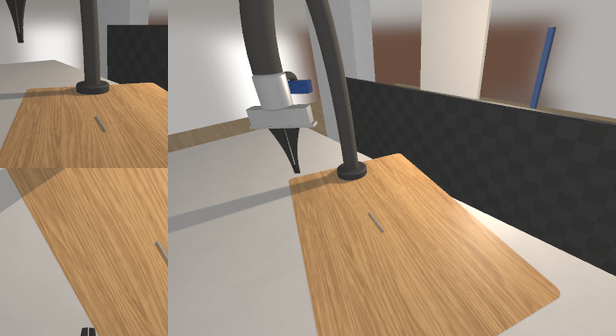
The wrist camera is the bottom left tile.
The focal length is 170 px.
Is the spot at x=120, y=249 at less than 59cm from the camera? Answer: yes
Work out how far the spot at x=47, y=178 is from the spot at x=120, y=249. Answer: Straight line: 167mm.
